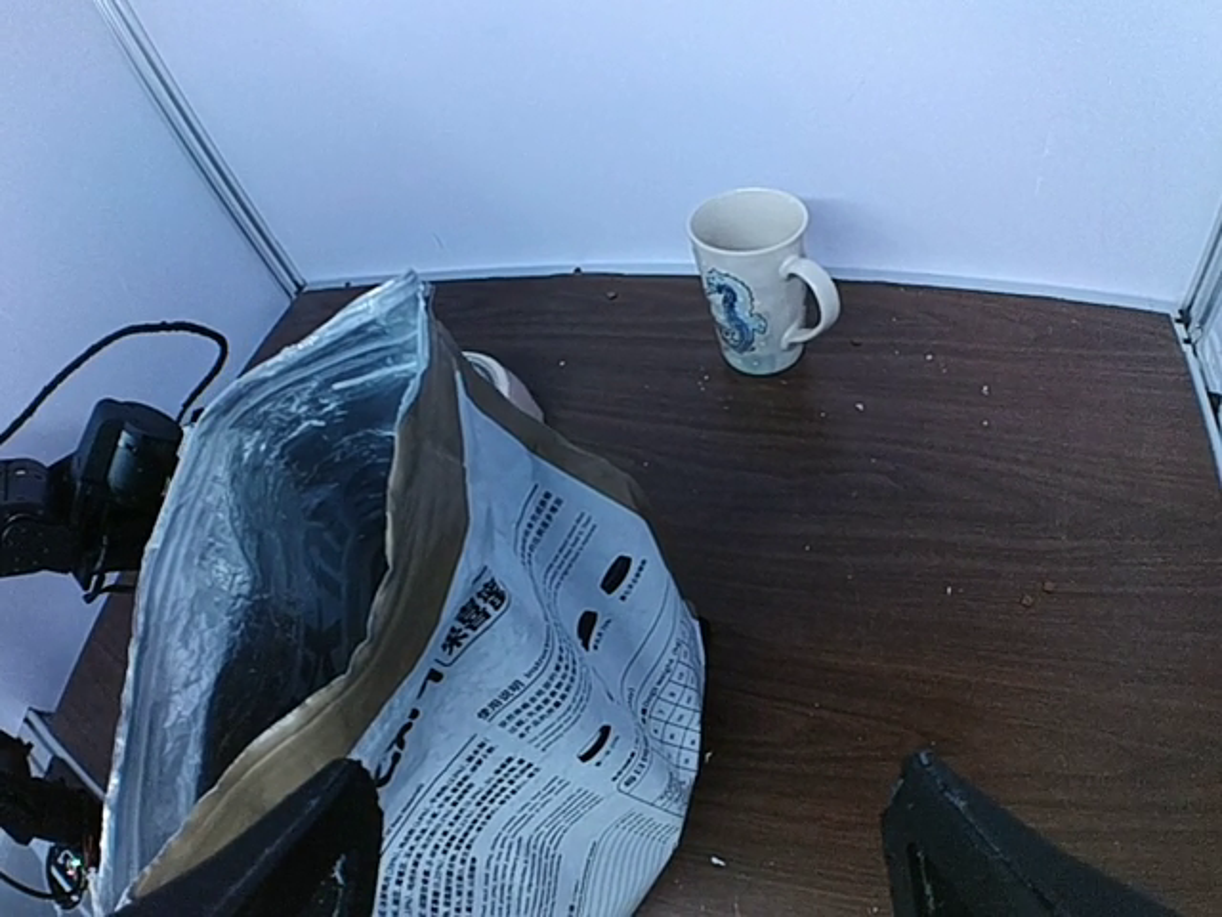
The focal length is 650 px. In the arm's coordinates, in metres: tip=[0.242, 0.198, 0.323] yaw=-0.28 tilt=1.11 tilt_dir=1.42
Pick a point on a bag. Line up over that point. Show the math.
Bag: pixel (371, 520)
Going straight down, the gripper lands at: (757, 863)
Gap right in the picture ≈ -0.150 m
Gap up in the picture ≈ 0.143 m
Picture right, in the arm's axes = (cos(yaw), sin(yaw)) = (cos(-0.28), sin(-0.28)) = (0.961, -0.276)
Picture up, in the arm's axes = (-sin(yaw), cos(yaw)) = (0.276, 0.961)
Move = gap right × picture right + gap up × picture up = -0.150 × (0.961, -0.276) + 0.143 × (0.276, 0.961) = (-0.105, 0.179) m
Target = tip + move = (0.242, 0.198) + (-0.105, 0.179) = (0.137, 0.377) m
Distance to move = √((-0.105)² + 0.179²) = 0.208 m
Lined up to begin with (within 0.02 m)? 0.208 ≥ 0.02, so no
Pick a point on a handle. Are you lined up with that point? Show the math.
Handle: pixel (804, 268)
Going straight down, the gripper lands at: (757, 863)
Gap right in the picture ≈ 0.089 m
Gap up in the picture ≈ 0.362 m
Picture right, in the arm's axes = (cos(yaw), sin(yaw)) = (cos(-0.28), sin(-0.28)) = (0.961, -0.276)
Picture up, in the arm's axes = (-sin(yaw), cos(yaw)) = (0.276, 0.961)
Move = gap right × picture right + gap up × picture up = 0.089 × (0.961, -0.276) + 0.362 × (0.276, 0.961) = (0.185, 0.323) m
Target = tip + move = (0.242, 0.198) + (0.185, 0.323) = (0.427, 0.521) m
Distance to move = √(0.185² + 0.323²) = 0.372 m
Lined up (within 0.02 m)? 0.372 ≥ 0.02, so no
